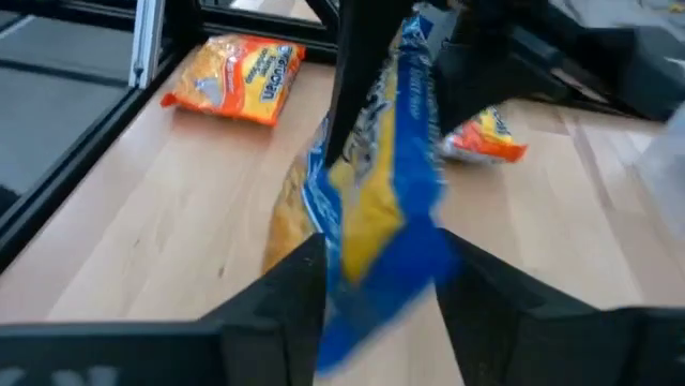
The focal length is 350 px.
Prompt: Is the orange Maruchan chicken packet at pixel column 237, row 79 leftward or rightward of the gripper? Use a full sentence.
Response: With the gripper as reference, the orange Maruchan chicken packet at pixel column 237, row 79 sits to the left.

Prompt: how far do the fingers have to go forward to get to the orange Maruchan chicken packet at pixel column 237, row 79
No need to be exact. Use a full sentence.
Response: In the pointing direction, the distance still to close between the jaws and the orange Maruchan chicken packet at pixel column 237, row 79 is 27 centimeters.

